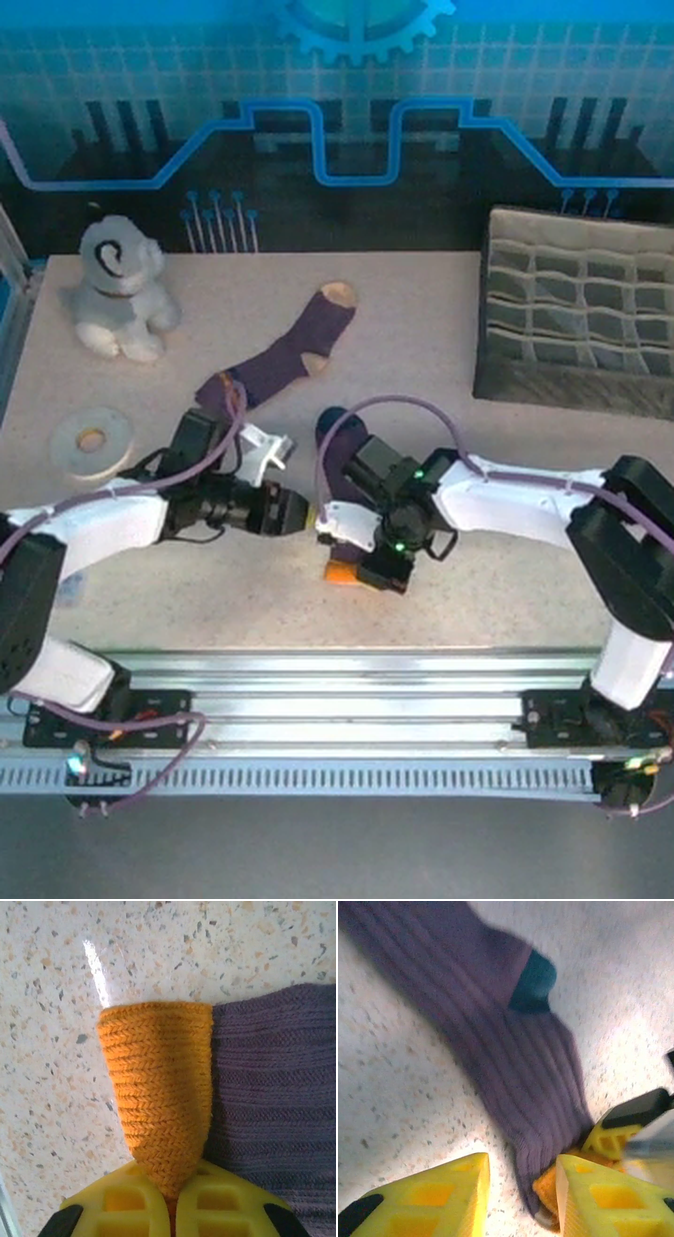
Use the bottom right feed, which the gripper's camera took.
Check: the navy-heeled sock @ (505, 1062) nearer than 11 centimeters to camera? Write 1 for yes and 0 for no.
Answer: 0
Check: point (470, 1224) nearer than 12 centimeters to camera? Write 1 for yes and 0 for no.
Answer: 1
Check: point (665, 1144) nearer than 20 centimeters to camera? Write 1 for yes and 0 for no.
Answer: 1
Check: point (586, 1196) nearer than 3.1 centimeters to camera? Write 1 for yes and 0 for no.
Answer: 0
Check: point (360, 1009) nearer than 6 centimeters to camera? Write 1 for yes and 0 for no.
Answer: 0
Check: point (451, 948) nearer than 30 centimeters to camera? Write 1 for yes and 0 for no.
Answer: 1
